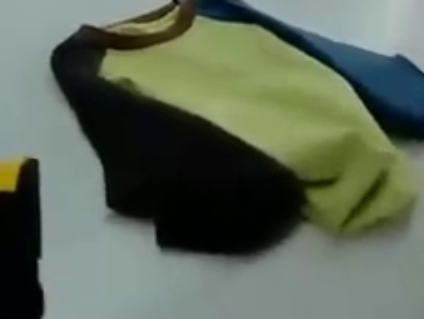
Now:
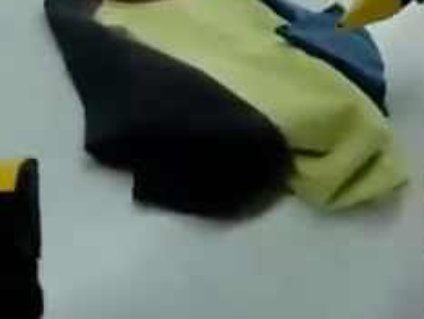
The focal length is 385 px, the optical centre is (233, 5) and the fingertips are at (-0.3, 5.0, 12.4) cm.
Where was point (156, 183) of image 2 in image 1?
[177, 229]
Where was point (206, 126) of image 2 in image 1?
[217, 174]
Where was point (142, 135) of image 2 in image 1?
[158, 186]
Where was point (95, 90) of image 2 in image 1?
[110, 147]
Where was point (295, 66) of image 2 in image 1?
[298, 96]
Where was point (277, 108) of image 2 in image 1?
[282, 144]
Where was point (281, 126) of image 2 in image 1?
[288, 163]
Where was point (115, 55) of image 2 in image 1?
[123, 110]
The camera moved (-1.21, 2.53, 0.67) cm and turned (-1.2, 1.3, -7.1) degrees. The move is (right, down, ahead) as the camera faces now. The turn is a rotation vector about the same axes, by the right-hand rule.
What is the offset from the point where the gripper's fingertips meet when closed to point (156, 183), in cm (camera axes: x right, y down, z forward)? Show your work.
In image 1: (177, 229)
Lens distortion: too large to triangulate
Estimated depth ≈ 19.9 cm
Right of the camera ≈ -4.4 cm
Down from the camera ≈ 10.1 cm
Offset = (right, down, depth) − fingertips = (-4.4, 10.1, 19.9) − (-0.3, 5.0, 12.4) = (-4.1, 5.1, 7.5) cm
Between the fingers? no
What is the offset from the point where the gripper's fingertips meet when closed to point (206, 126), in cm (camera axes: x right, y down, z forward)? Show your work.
In image 1: (217, 174)
Lens distortion: too large to triangulate
Estimated depth ≈ 20.7 cm
Right of the camera ≈ -1.5 cm
Down from the camera ≈ 6.8 cm
Offset = (right, down, depth) − fingertips = (-1.5, 6.8, 20.7) − (-0.3, 5.0, 12.4) = (-1.2, 1.8, 8.3) cm
Between the fingers? no
